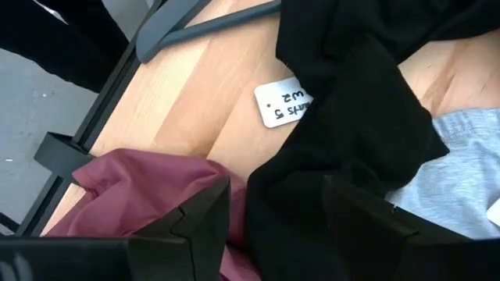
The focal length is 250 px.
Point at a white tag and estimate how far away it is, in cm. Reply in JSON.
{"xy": [283, 101], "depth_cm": 19.9}
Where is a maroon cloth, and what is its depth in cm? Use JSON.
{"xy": [148, 187], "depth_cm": 19.2}
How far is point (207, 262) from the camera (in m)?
0.071
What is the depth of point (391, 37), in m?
0.175
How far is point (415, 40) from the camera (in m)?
0.179
